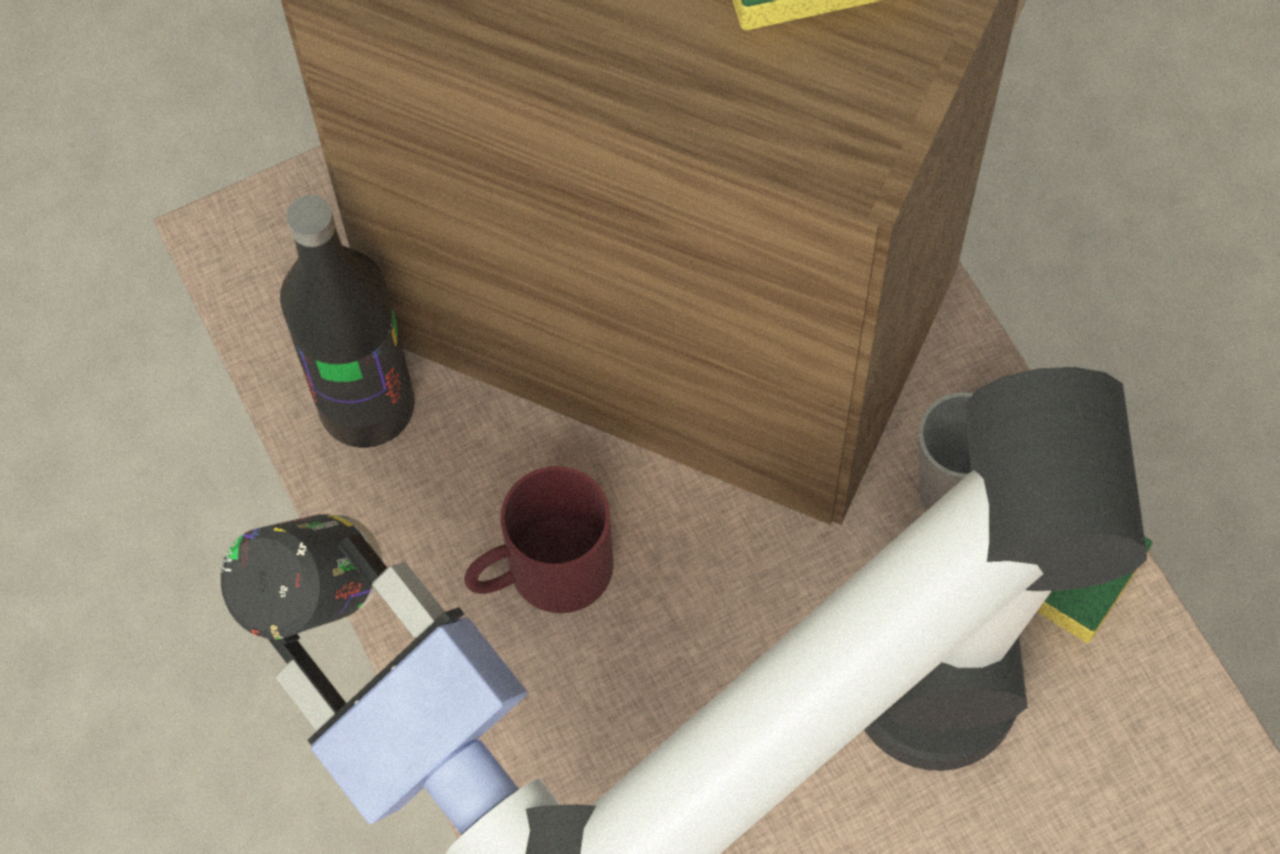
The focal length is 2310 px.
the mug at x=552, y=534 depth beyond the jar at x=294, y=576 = 0.4 m
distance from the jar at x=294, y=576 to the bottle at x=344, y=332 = 0.3 m
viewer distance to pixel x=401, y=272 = 1.7 m
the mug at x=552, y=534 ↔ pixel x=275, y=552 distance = 0.4 m
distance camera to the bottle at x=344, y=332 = 1.6 m
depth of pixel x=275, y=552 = 1.4 m
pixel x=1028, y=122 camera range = 2.8 m
